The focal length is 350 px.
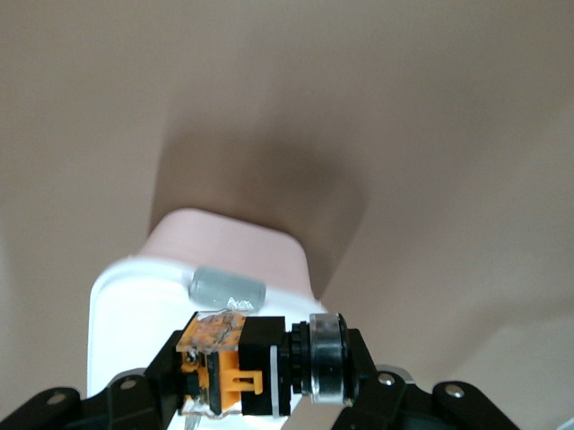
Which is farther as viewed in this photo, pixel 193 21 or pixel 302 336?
pixel 193 21

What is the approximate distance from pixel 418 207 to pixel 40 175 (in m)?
0.465

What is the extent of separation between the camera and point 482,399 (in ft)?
0.325

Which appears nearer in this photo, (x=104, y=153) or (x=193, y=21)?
(x=193, y=21)

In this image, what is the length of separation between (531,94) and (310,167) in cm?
24.2

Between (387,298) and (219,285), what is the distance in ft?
1.007

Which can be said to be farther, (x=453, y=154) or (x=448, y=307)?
(x=448, y=307)

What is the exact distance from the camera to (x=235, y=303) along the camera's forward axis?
308 millimetres

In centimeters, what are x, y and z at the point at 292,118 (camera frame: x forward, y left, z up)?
(37.5, -0.4, 10.6)

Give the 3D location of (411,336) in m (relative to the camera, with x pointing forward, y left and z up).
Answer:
(0.568, -0.201, -0.198)

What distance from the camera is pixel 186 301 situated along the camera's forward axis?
0.313 m

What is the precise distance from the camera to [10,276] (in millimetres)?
510

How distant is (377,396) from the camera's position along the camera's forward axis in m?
0.102

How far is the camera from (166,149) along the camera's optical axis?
397 mm

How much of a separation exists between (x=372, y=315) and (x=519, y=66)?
0.378 metres

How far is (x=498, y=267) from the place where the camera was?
0.485 metres

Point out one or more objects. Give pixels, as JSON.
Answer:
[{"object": "silver ring", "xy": [327, 358]}]

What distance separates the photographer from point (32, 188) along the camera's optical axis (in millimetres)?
427
